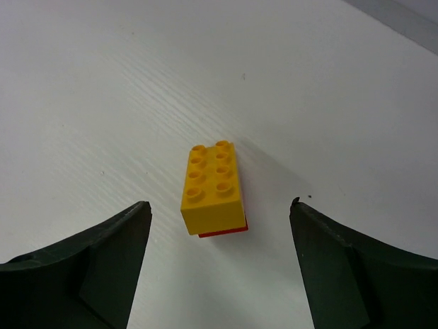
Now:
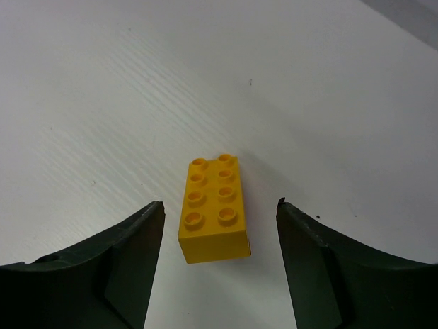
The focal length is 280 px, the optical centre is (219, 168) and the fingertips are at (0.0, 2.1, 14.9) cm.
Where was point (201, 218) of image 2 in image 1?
[200, 191]
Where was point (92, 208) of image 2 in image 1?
[102, 197]
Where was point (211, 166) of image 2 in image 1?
[209, 152]
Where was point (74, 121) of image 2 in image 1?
[83, 118]
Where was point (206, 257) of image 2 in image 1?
[205, 226]
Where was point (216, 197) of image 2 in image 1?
[214, 175]
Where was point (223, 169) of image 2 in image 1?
[220, 152]
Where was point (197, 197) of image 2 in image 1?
[197, 176]
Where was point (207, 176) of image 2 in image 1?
[206, 159]
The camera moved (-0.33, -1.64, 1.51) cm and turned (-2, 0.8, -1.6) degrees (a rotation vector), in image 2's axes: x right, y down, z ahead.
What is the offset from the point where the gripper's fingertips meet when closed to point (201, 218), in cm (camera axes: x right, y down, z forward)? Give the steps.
In image 1: (200, 191)
Lens distortion: small
Without the rotation = (200, 191) rotated by (2, -0.8, 1.6) degrees = (196, 181)
Disparity in y = 181 − 218 = -37 px
Pixels from centre = 181 − 168 = 13 px
Depth = (focal length × move down − pixels from centre × move ahead) ÷ disparity = (280 × (-1.64) − 13 × 1.51) ÷ (-37) = (-459.2 − 19.63) ÷ (-37) = -478.83 ÷ (-37) = 12.9 cm
Right of the camera = (x − centre x) × depth ÷ focal length = (201 − 219) × 12.9 ÷ 280 = -0.8 cm
Down from the camera = (y − centre y) × depth ÷ focal length = (218 − 168) × 12.9 ÷ 280 = 2.3 cm
Offset = (right, down, depth) − fingertips = (-0.8, 2.3, 12.9) − (0.0, 2.1, 14.9) = (-0.8, 0.2, -2.0) cm
Would the fingertips close on that exact spot? maybe
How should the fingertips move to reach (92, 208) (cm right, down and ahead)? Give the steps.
In image 1: (102, 197)
Lens distortion: small
Without the rotation = (102, 197) rotated by (2, -0.8, 1.6) degrees = (97, 184)
Disparity in y = 184 − 208 = -24 px
Pixels from centre = 184 − 168 = 16 px
Depth = (focal length × move down − pixels from centre × move ahead) ÷ disparity = (280 × (-1.64) − 16 × 1.51) ÷ (-24) = (-459.2 − 24.16) ÷ (-24) = -483.36 ÷ (-24) = 20.1 cm
Right of the camera = (x − centre x) × depth ÷ focal length = (92 − 219) × 20.1 ÷ 280 = -9.1 cm
Down from the camera = (y − centre y) × depth ÷ focal length = (208 − 168) × 20.1 ÷ 280 = 2.9 cm
Offset = (right, down, depth) − fingertips = (-9.1, 2.9, 20.1) − (0.0, 2.1, 14.9) = (-9.1, 0.8, 5.2) cm
Would the fingertips close on that exact spot? no
